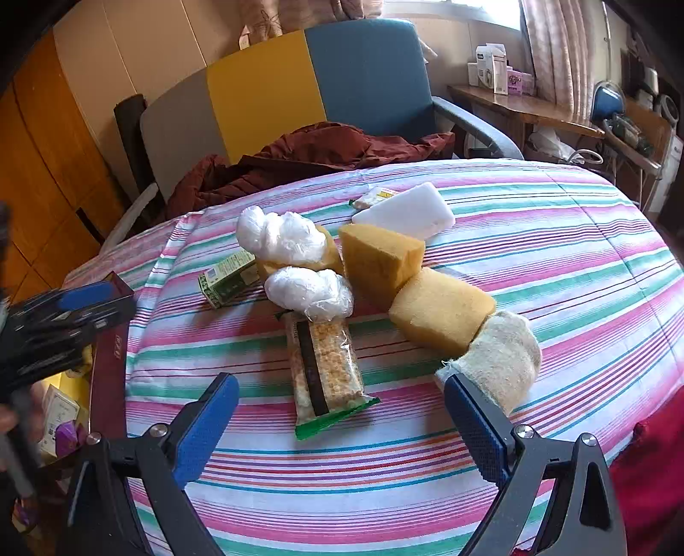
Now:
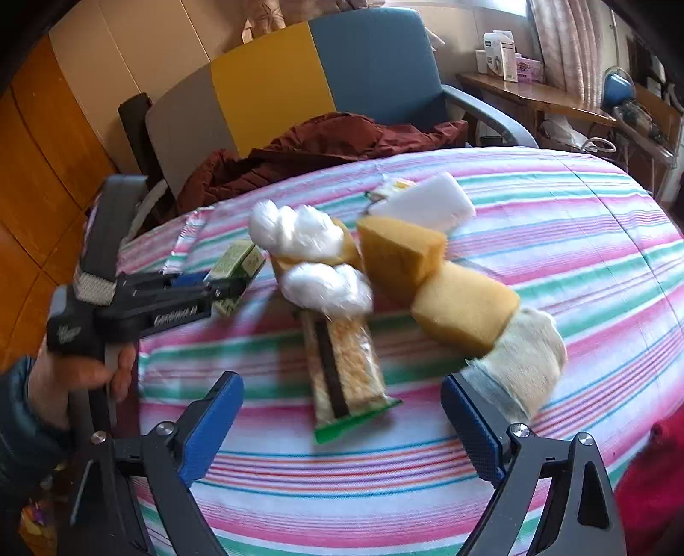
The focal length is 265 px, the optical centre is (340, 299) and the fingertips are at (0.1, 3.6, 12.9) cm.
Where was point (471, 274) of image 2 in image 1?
[449, 279]
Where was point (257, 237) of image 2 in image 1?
[245, 241]
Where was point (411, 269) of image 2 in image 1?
[390, 274]
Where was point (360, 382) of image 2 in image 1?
[339, 381]
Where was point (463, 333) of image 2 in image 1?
[438, 335]
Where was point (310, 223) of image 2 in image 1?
[295, 229]
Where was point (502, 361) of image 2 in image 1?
[477, 362]
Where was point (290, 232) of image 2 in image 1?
[275, 237]
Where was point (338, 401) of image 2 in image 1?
[318, 400]
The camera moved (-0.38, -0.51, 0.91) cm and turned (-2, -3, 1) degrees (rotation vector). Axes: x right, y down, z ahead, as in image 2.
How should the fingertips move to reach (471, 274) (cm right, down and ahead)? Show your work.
In image 1: (449, 279)
Lens distortion: small
With the camera's turn undone = (449, 279) rotated by (2, 3, -1) degrees = (466, 267)
Shift in y = 267 - 274 = -7 px, too small to triangulate
Depth by eye ~ 18.1 cm
Right of the camera ~ 9.9 cm
Down from the camera ~ -1.9 cm
Offset = (right, down, depth) - fingertips = (9.9, -1.9, 18.1) - (0.1, 3.6, 12.9) = (9.8, -5.5, 5.2) cm
If I closed now, would that point be between the fingertips? no
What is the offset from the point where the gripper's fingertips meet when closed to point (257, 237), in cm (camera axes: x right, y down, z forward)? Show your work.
In image 1: (245, 241)
Lens distortion: small
With the camera's turn undone = (245, 241) rotated by (2, 3, -1) degrees = (259, 234)
Shift in y = 234 - 237 = -3 px, too small to triangulate
Depth by eye ~ 19.4 cm
Right of the camera ~ -6.4 cm
Down from the camera ~ -4.9 cm
Offset = (right, down, depth) - fingertips = (-6.4, -4.9, 19.4) - (0.1, 3.6, 12.9) = (-6.5, -8.5, 6.5) cm
If I closed now, would that point be between the fingertips? no
